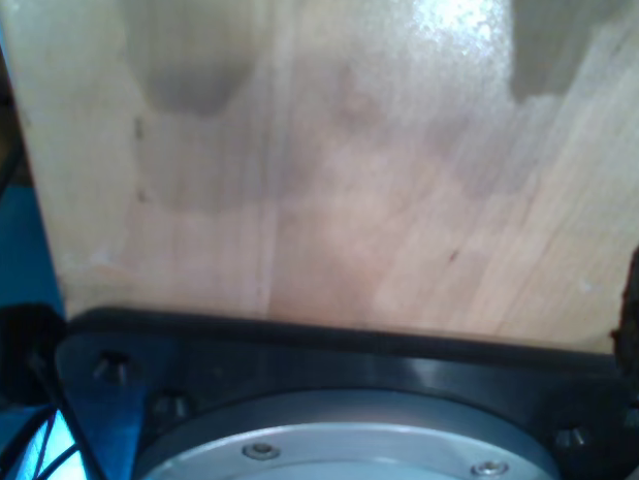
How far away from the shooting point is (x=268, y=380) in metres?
0.142

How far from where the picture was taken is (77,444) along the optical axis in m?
0.160

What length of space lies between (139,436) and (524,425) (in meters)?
0.095

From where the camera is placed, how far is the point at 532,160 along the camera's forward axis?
10.9 centimetres

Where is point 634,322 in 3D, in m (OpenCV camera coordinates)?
(0.063, 0.017, 0.127)

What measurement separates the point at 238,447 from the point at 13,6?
9.9 cm

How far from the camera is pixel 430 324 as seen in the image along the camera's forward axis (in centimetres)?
13.9

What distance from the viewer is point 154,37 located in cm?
9.5

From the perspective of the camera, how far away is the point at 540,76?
9.9 cm

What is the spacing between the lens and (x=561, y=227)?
0.119 m

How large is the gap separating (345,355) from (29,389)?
0.075 m

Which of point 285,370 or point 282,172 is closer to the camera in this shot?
point 282,172

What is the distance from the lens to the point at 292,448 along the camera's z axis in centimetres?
14.2

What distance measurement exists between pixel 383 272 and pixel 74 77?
67 mm

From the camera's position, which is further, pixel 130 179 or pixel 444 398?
pixel 444 398

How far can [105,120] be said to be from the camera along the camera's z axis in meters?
0.105

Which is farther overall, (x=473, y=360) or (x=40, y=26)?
(x=473, y=360)

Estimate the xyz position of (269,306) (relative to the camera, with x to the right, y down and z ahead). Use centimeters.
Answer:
(-1.1, 1.4, 13.5)

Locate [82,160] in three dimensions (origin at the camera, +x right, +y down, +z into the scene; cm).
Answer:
(-4.1, -1.4, 11.0)

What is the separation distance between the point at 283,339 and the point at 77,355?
0.045 meters

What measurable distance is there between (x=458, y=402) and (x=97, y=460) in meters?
0.095
